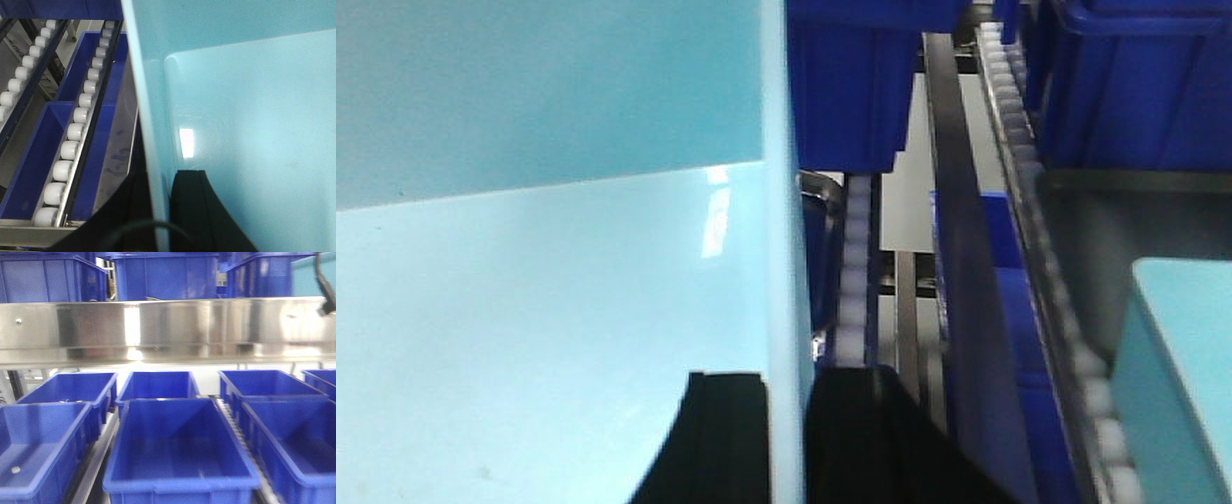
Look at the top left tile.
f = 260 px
**Question:** Which one is more in the foreground, the light-blue bin at [236, 131] or the point at [35, 74]?
**Answer:** The light-blue bin at [236, 131]

**Question:** How far away does the point at [176, 108] sit from the point where this was shot? In centimeters, please.
**Answer:** 19.4 cm

**Question:** Taking 20 cm as the threshold, is the point at [173, 187] beyond it from the camera? Yes or no?
**Answer:** No

**Question:** Depth to the point at [84, 108], please. In centimeters, please.
**Answer:** 45.9 cm

**Question:** What distance separates the point at [320, 228] from the camera? In centimeters, please.
**Answer:** 16.1 cm

**Question:** I need to know: is the point at [251, 175] over 9.2 cm from the camera? Yes or no?
**Answer:** Yes

**Question:** I'm checking: the point at [144, 12] further than 7 cm from the camera? Yes or no?
**Answer:** Yes

**Question:** Estimate the real-world distance between the point at [176, 108] and the light-blue bin at [236, 131]. In centimeters, please.
**Answer:** 4.7 cm

